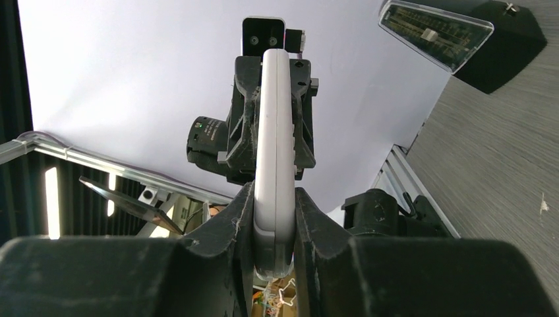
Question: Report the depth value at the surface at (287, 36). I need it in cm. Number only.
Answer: 27.9

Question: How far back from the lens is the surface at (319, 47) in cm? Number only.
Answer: 61.7

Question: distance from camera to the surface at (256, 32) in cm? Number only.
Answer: 27.3

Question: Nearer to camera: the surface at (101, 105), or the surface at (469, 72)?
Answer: surface at (469, 72)

